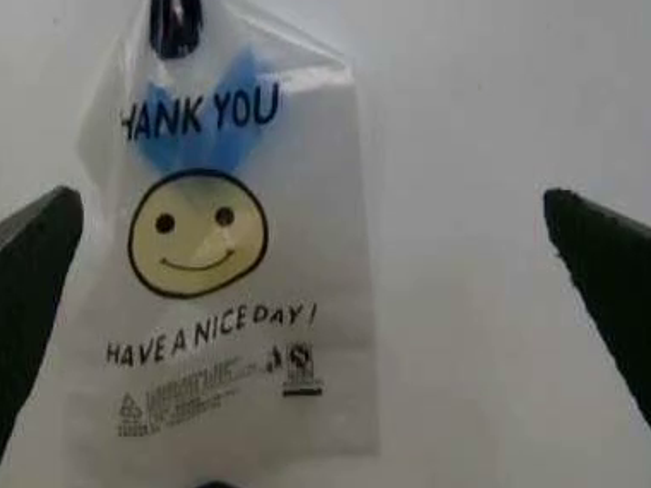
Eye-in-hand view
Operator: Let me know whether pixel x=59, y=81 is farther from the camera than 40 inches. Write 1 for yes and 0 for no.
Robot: 0
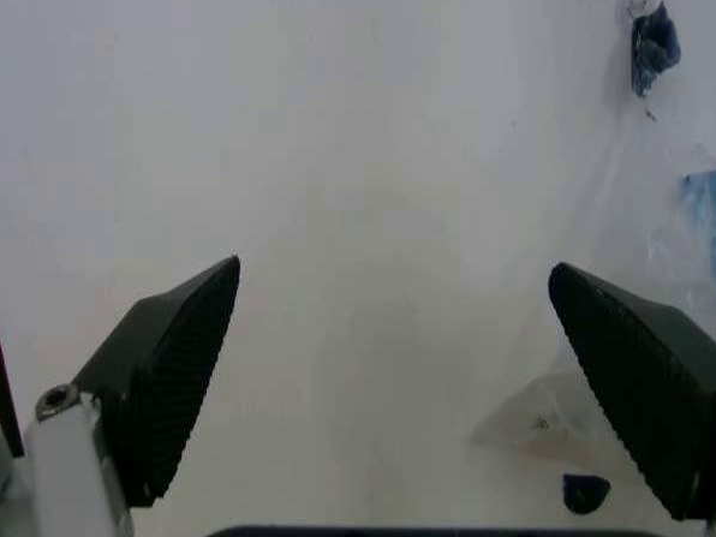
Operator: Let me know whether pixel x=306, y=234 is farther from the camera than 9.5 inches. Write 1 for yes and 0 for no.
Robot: 1
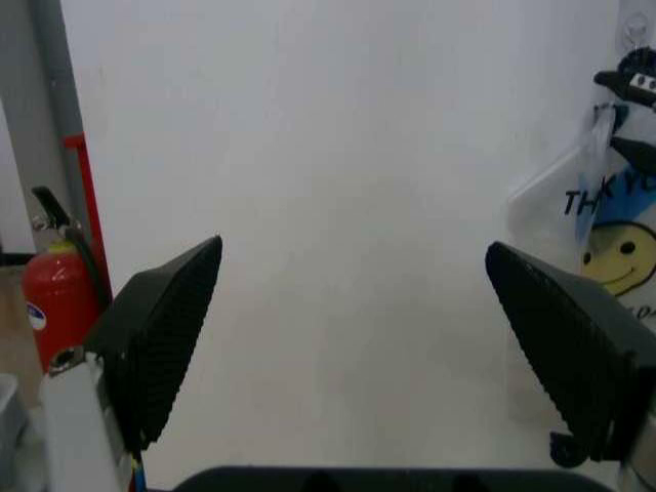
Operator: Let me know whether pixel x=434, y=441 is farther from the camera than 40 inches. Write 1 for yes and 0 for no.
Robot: 0
